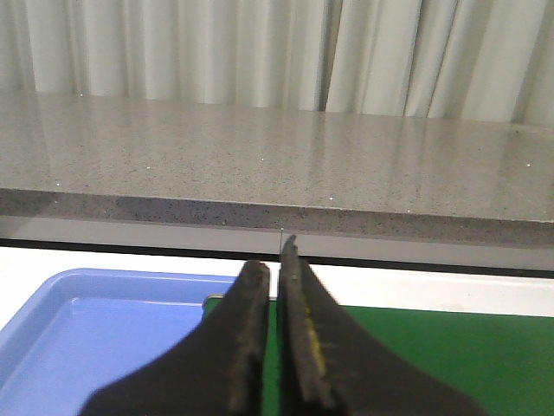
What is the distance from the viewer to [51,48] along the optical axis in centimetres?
112.3

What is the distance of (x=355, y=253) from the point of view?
0.630 meters

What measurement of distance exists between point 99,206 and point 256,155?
0.982ft

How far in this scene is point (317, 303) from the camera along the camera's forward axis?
91mm

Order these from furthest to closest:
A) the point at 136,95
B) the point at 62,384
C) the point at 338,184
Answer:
the point at 136,95, the point at 338,184, the point at 62,384

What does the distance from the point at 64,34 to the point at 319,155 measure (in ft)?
2.587

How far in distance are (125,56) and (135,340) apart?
0.900 m

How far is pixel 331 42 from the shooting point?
111.7 cm

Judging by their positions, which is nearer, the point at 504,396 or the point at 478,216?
the point at 504,396

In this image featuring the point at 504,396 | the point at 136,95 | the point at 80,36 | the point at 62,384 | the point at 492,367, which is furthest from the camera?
the point at 136,95

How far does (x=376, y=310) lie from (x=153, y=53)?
3.065ft

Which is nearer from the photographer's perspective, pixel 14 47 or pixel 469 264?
pixel 469 264

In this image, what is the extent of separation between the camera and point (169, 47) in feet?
3.699

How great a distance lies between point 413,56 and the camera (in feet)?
3.636

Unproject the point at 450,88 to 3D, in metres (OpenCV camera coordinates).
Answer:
(0.459, -0.265, 1.136)

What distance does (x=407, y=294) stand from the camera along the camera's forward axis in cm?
58.8

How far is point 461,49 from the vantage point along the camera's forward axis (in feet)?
3.605

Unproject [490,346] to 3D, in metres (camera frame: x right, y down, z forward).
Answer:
(0.199, 0.147, 0.401)

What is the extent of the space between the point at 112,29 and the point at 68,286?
2.677ft

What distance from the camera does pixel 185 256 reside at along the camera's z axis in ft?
2.078

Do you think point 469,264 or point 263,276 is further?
point 469,264

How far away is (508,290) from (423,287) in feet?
0.389

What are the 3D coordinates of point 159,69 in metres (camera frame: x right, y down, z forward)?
(-0.316, -0.318, 1.141)
